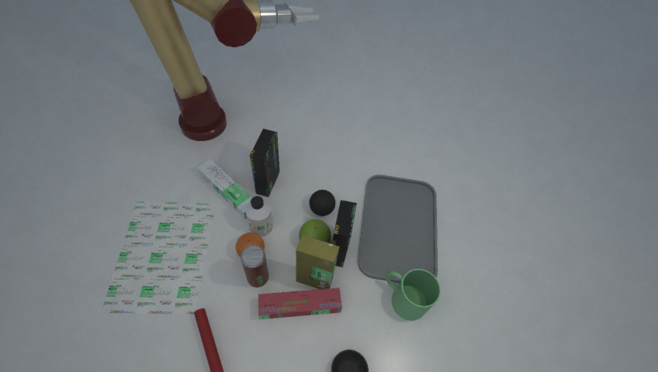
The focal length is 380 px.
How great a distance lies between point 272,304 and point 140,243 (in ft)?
1.255

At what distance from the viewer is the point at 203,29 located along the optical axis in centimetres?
146.6

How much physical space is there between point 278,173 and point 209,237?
0.262 metres

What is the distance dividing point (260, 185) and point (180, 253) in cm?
26.4

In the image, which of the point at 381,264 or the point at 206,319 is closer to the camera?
the point at 206,319

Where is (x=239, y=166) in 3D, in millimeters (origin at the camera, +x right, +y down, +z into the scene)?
(-263, -58, 1122)

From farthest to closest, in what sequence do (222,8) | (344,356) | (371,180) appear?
(371,180) > (222,8) > (344,356)

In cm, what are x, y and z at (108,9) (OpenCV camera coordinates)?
(-86.3, -69.0, 149.5)

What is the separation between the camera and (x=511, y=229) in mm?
1066

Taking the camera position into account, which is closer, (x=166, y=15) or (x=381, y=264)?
(x=166, y=15)

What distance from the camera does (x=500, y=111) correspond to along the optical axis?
4.350 feet

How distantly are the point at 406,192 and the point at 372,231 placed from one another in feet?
0.547

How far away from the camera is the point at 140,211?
1018 mm

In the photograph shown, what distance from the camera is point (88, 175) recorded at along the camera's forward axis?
1.068 m

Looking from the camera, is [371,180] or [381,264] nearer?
[381,264]

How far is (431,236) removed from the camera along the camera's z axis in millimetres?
1032

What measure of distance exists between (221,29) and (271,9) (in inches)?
5.61

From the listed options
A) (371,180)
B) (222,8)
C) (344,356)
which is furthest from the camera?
(371,180)

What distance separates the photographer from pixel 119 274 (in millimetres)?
919

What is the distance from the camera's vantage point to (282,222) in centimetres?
102.8

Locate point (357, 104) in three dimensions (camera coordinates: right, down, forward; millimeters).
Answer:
(96, -278, 1299)

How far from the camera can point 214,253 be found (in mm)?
966

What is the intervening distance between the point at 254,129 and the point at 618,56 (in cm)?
149.6
